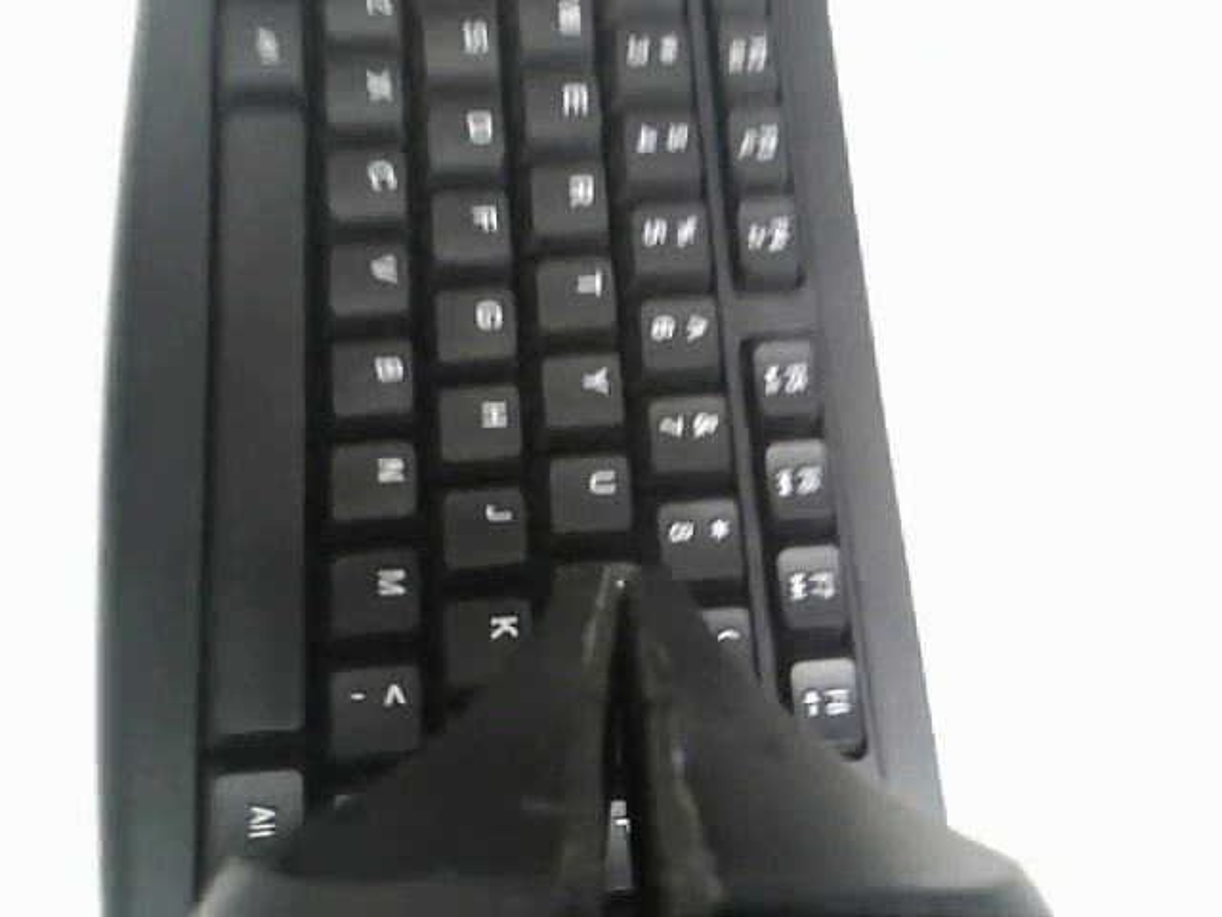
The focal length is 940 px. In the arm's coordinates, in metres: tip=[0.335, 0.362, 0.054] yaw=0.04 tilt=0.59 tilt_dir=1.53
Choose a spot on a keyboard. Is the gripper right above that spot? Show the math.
Keyboard: at (489, 297)
Spot straight below the gripper: (599, 675)
Offset right in the picture ~ -0.021 m
Offset up in the picture ~ 0.069 m
Picture right, in the arm's axes = (cos(yaw), sin(yaw)) = (cos(0.04), sin(0.04)) = (0.999, 0.040)
Picture up, in the arm's axes = (-sin(yaw), cos(yaw)) = (-0.040, 0.999)
Move = offset right * picture right + offset up * picture up = -0.021 * (0.999, 0.040) + 0.069 * (-0.040, 0.999) = (-0.024, 0.068) m
New position = tip + move = (0.335, 0.362) + (-0.024, 0.068) = (0.311, 0.430) m
Length of the move = sqrt((-0.024)**2 + 0.068**2) = 0.072 m
Lined up (within 0.02 m)? 0.072 >= 0.02, so no
